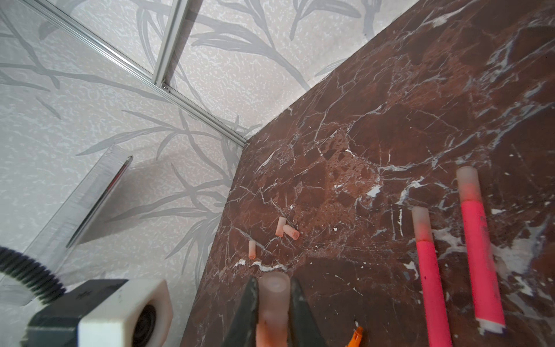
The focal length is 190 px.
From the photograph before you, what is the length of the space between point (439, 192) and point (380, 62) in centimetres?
29.0

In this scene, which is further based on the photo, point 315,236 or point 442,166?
point 315,236

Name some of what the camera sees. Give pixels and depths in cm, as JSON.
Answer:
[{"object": "pen cap", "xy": [273, 297], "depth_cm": 7.7}]

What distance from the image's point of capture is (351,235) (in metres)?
0.28

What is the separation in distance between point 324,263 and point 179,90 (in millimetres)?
768

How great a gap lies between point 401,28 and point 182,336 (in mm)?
873

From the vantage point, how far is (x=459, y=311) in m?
0.17

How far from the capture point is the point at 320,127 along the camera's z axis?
0.46m

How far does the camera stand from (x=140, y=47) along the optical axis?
25.34 inches

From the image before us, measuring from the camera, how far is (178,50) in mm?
624

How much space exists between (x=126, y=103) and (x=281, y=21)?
0.57m

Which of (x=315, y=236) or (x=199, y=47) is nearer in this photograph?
(x=315, y=236)

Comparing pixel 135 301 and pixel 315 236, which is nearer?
pixel 135 301

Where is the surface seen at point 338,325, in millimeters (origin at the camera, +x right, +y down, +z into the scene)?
(84, 175, 242)

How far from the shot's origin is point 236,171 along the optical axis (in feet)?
2.60

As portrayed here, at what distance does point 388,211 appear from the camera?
0.26 meters

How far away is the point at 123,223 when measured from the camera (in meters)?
0.58

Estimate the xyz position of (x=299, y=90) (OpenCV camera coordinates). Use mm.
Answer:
(97, -259, 642)
